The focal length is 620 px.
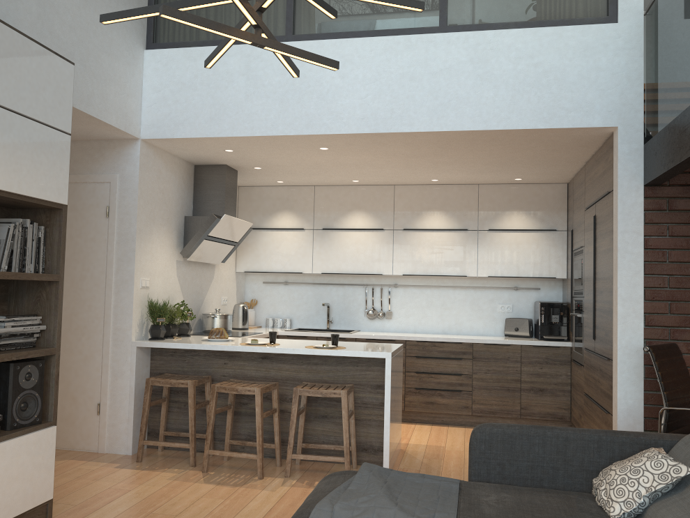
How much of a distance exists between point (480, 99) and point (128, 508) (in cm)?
341

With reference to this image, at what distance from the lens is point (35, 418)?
3.21m

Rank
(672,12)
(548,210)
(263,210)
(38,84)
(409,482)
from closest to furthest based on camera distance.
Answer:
(409,482) < (38,84) < (672,12) < (548,210) < (263,210)

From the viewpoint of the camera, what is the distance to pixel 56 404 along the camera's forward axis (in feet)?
10.9

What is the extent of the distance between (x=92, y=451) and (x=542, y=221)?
454cm

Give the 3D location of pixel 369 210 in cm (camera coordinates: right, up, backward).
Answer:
(26, 51, -650)

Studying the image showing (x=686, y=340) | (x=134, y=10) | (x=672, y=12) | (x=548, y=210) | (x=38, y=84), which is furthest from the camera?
(x=548, y=210)

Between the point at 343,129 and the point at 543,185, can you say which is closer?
the point at 343,129

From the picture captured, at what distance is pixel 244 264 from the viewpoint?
6.74m

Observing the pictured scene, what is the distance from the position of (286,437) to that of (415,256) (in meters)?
2.51

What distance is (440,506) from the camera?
243 centimetres

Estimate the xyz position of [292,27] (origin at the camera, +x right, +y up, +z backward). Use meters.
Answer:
(-0.39, 1.72, -4.60)

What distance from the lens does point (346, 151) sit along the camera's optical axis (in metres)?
5.02

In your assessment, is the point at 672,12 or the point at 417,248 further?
the point at 417,248

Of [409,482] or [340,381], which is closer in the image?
[409,482]

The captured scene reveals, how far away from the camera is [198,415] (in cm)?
478

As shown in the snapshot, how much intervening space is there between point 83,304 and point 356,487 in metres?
3.08

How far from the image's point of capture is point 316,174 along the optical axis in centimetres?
602

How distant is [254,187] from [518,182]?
9.12 ft

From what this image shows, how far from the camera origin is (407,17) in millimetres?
4461

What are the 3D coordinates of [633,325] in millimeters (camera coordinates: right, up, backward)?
(1868, -428, -3998)

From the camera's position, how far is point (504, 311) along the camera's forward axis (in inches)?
255

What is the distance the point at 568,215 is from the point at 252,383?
3.55 meters
